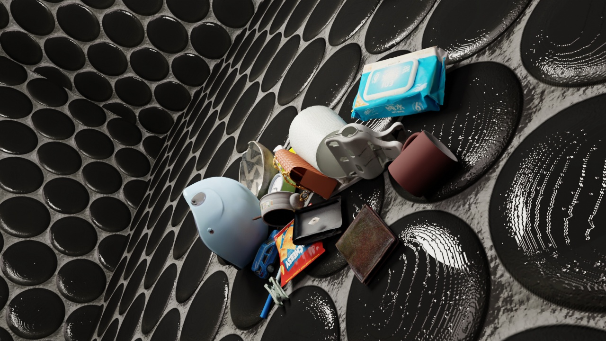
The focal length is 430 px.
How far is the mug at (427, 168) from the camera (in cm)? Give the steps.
Endpoints: (399, 185), (442, 142)
Physical span ≈ 9.9 cm
Span in the image = √((442 − 399)² + (185 − 142)²) = 61 px
Distance = focal length × physical span / span in the image = 430 × 9.9 / 61 = 69.8 cm
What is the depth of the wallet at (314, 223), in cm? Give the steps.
Endpoints: (293, 229), (342, 212)
Physical span ≈ 10.8 cm
Span in the image = √((342 − 293)² + (229 − 212)²) = 52 px
Distance = focal length × physical span / span in the image = 430 × 10.8 / 52 = 89.3 cm
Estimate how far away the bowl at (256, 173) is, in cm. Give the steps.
Endpoints: (267, 148), (246, 186)
Physical span ≈ 12.4 cm
Span in the image = √((267 − 246)² + (186 − 148)²) = 43 px
Distance = focal length × physical span / span in the image = 430 × 12.4 / 43 = 124.0 cm
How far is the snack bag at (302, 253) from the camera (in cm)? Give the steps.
Endpoints: (280, 283), (323, 246)
Physical span ≈ 12.2 cm
Span in the image = √((323 − 280)² + (283 − 246)²) = 57 px
Distance = focal length × physical span / span in the image = 430 × 12.2 / 57 = 92.0 cm
